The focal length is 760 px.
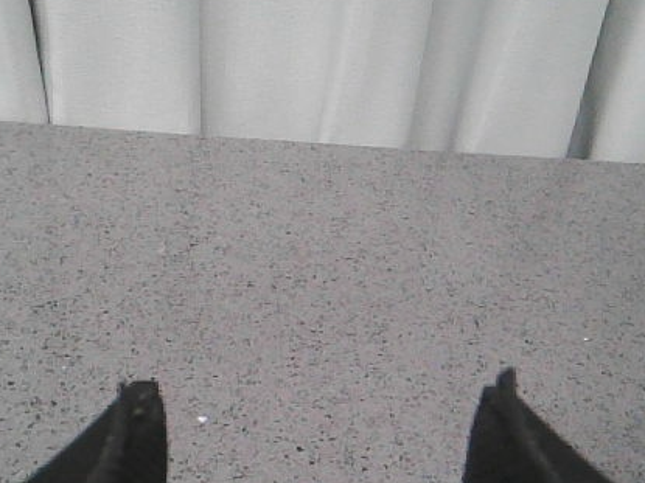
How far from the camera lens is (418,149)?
60.3 cm

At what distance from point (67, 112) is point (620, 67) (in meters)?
0.41

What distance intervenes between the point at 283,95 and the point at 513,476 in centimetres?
49.9

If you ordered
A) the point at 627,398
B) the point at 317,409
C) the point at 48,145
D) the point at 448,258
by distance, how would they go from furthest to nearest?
the point at 48,145 > the point at 448,258 > the point at 627,398 > the point at 317,409

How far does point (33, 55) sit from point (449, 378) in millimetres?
345

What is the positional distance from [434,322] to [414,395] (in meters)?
0.06

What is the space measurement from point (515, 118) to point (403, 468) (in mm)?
322

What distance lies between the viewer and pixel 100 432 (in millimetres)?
94

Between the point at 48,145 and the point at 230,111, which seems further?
the point at 230,111

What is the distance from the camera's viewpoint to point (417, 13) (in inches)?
20.57

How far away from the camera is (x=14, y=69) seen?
516mm

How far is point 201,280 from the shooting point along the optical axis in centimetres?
44.3

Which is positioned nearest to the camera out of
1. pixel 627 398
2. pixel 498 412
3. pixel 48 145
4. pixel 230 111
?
pixel 498 412

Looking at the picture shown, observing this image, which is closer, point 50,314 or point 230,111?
point 50,314

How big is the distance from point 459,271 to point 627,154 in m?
0.23

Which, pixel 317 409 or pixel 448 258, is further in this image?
pixel 448 258

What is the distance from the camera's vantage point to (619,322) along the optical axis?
46.8cm

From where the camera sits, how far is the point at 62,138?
53.3 cm

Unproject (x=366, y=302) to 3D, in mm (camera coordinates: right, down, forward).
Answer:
(25, 35, 449)

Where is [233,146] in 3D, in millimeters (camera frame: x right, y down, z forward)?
(-65, -69, 558)

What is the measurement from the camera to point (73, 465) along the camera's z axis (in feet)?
0.28

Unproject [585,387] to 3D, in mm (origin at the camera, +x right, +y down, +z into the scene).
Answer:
(143, 79, 422)

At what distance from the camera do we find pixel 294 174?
0.54 metres
